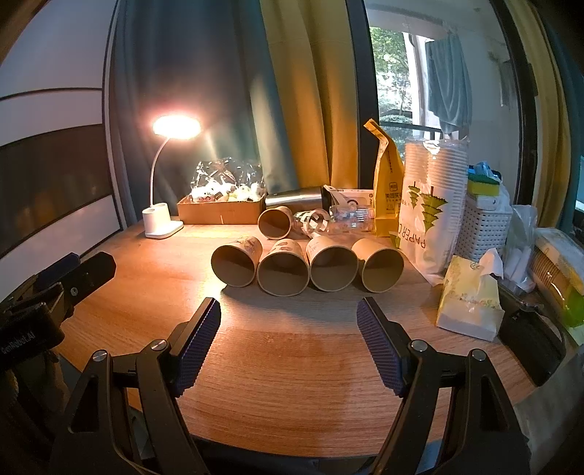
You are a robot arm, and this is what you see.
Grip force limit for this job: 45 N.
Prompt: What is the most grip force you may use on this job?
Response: The grip force limit is 45 N.

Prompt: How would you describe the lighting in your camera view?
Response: The scene is well lit, with daylight from a window and a bright glowing lamp.

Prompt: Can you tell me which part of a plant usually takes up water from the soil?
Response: The roots

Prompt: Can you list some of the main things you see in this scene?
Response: Table, lamp, cups, bags, basket, curtains, window

Prompt: What distance is there between the point near 218,212 and the point near 295,198?
Response: Roughly 0.210 meters.

Prompt: How far from the camera would you say the point near 295,198 is?
Response: 0.574 meters from the camera.

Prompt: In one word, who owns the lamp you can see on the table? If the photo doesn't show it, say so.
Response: Unknown

